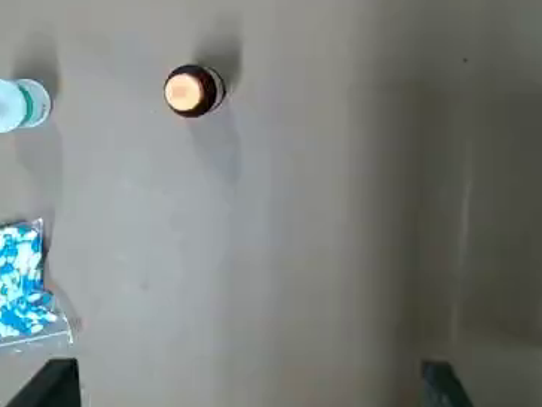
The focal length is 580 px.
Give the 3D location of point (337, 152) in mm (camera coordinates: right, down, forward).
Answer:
(65, -50, 561)

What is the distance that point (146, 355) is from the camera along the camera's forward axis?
0.61 m

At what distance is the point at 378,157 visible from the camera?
1.838 ft

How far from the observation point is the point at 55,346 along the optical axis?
2.010 feet

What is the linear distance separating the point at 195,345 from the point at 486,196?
33.1 cm

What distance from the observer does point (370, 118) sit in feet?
1.81

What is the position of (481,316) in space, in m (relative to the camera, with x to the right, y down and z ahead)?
(0.216, 0.116, 0.590)

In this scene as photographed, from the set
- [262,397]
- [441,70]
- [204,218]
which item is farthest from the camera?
[262,397]

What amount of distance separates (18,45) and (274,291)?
1.135 ft

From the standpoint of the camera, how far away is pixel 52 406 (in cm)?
12.8

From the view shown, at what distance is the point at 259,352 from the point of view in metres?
0.61

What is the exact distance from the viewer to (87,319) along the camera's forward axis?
0.61m

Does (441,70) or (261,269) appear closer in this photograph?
(441,70)

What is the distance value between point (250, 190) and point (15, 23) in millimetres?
275

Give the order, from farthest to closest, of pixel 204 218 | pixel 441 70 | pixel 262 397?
1. pixel 262 397
2. pixel 204 218
3. pixel 441 70

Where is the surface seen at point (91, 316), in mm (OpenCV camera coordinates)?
(-185, 117, 606)

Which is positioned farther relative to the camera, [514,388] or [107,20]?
[514,388]

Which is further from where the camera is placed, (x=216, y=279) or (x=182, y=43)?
(x=216, y=279)

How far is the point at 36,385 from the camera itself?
12.7 centimetres

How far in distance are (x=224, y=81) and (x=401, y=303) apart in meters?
0.28

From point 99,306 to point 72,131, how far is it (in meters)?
0.18

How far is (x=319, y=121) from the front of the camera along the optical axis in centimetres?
55.5

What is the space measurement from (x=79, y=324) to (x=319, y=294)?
251mm
